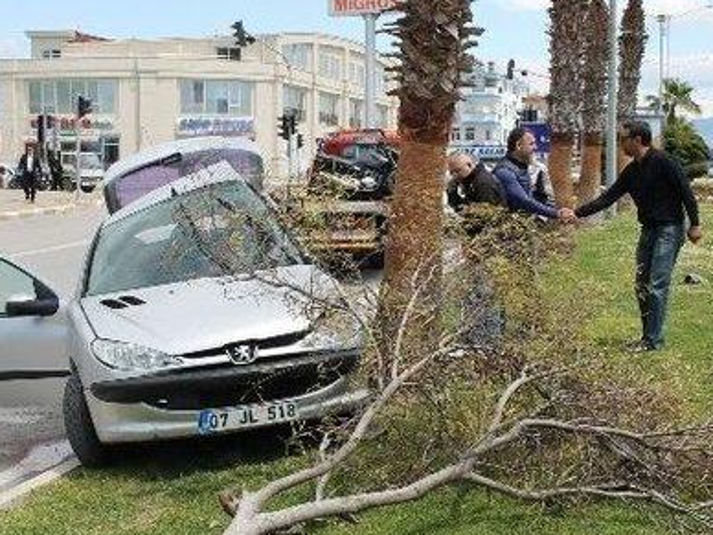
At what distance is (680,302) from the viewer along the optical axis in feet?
45.3

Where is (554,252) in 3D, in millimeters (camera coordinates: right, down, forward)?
(1079, -80, 7600)

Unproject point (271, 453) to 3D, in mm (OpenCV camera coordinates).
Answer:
(-461, 1001, 7398)

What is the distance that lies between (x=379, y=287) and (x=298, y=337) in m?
0.49

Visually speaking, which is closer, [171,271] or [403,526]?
[403,526]

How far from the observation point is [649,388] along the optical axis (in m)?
6.15

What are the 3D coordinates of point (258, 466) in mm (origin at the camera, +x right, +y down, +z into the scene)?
(-506, 1023, 7067)

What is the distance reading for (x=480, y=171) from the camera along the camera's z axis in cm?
1040

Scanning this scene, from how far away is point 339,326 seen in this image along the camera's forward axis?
698cm

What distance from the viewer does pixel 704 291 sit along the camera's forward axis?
14823 mm

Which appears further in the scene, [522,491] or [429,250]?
[429,250]

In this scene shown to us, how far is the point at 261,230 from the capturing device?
758 cm

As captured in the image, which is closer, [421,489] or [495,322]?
[421,489]

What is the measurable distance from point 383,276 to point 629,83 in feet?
89.5

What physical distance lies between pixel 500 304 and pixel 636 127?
3842mm

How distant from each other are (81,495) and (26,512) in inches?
15.1

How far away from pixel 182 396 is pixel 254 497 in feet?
5.51

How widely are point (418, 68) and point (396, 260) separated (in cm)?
143

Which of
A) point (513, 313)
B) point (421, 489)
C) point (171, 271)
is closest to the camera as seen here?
point (421, 489)

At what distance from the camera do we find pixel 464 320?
6.68 m

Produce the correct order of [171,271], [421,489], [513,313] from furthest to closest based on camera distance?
[171,271] → [513,313] → [421,489]

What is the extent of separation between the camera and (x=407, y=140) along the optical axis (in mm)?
9135

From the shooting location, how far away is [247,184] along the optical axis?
8.18 m
